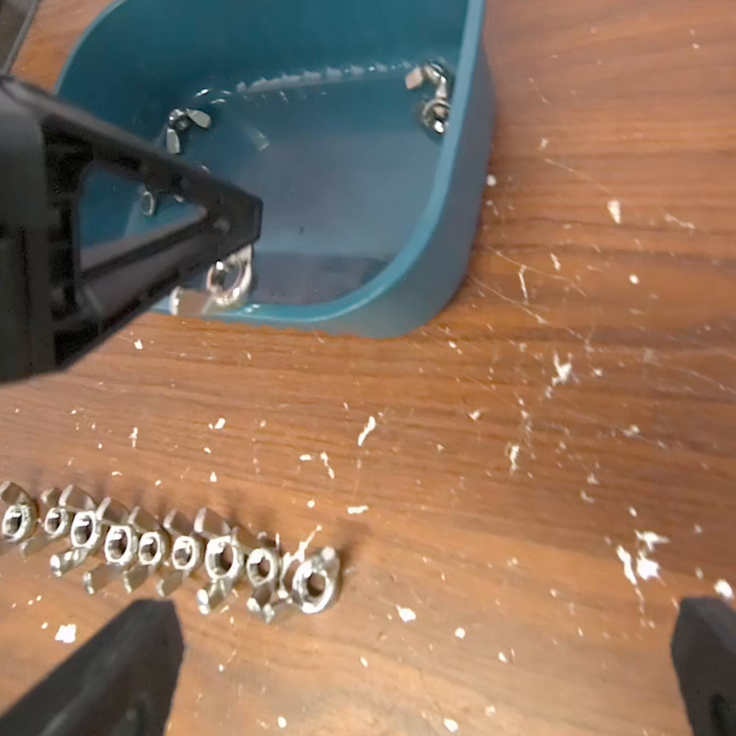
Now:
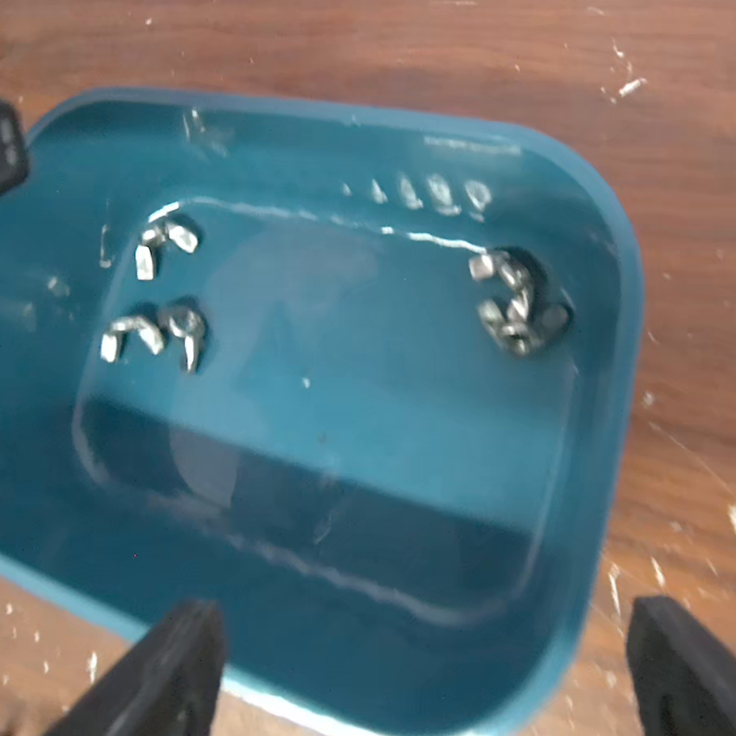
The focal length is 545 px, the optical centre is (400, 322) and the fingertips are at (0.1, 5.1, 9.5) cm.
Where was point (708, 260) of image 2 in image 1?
[584, 37]
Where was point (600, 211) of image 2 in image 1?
out of view
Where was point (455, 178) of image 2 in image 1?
out of view
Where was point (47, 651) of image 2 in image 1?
[101, 434]
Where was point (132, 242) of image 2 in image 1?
[163, 127]
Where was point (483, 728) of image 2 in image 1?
[385, 275]
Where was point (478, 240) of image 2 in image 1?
[410, 56]
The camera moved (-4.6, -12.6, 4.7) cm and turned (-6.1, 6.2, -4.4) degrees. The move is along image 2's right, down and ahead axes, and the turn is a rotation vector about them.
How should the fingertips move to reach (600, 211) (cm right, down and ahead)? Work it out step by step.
In image 1: out of view, so can't triangulate
Depth ≈ 15.5 cm
Right of the camera ≈ 5.7 cm
Down from the camera ≈ -3.0 cm
From the fingertips = (right, down, depth) − fingertips = (5.7, -3.0, 15.5) − (0.1, 5.1, 9.5) = (5.6, -8.1, 6.0) cm
Is that point where the fingertips would close? no
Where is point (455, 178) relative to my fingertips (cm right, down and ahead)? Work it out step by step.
In image 1: out of view, so can't triangulate
Depth ≈ 18.8 cm
Right of the camera ≈ 1.9 cm
Down from the camera ≈ -4.6 cm
From the fingertips = (right, down, depth) − fingertips = (1.9, -4.6, 18.8) − (0.1, 5.1, 9.5) = (1.8, -9.7, 9.3) cm
Is that point where the fingertips would close? no
